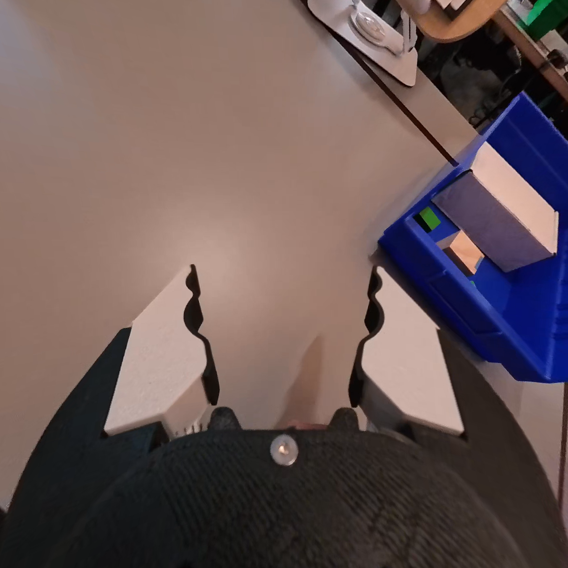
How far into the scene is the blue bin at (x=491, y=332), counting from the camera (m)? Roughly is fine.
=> Close to 0.23m.
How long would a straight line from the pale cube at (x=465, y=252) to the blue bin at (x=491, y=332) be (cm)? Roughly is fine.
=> About 8cm, straight-line.
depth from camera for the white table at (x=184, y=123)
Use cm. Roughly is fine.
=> Estimated at 22cm.
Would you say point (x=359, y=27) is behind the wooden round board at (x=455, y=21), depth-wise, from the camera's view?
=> Yes
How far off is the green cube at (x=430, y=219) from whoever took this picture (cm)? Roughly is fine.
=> I'd say 27cm.
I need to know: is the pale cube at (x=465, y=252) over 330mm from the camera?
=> No
